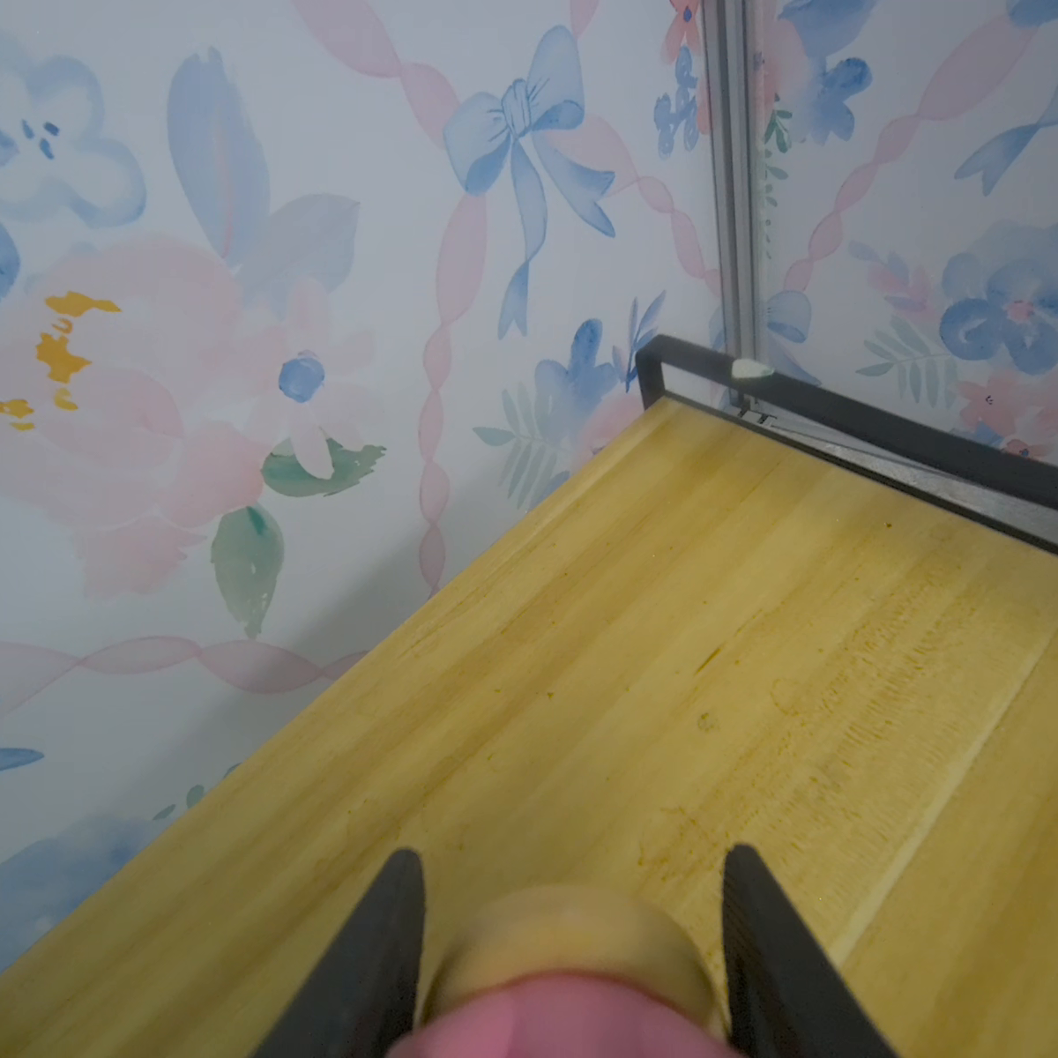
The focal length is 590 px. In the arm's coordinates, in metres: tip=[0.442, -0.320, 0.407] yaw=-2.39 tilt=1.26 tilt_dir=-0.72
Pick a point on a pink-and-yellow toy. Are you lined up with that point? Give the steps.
Pink-and-yellow toy: at (560, 970)
Where the gripper would land if it went straight down: (621, 954)
Offset right in the image ~ 0.002 m
Offset up in the image ~ -0.013 m
Image right, in the arm's axes = (cos(yaw), sin(yaw)) = (cos(-2.39), sin(-2.39)) = (-0.731, -0.683)
Image up, in the arm's axes = (-sin(yaw), cos(yaw)) = (0.683, -0.731)
Move = offset right * image right + offset up * image up = 0.002 * (-0.731, -0.683) + (-0.013) * (0.683, -0.731) = (-0.010, 0.008) m
Goal = tip + move = (0.442, -0.320) + (-0.010, 0.008) = (0.432, -0.312) m
Distance to move = sqrt((-0.010)**2 + 0.008**2) = 0.013 m
Lined up (within 0.02 m)? 0.013 < 0.02, so yes
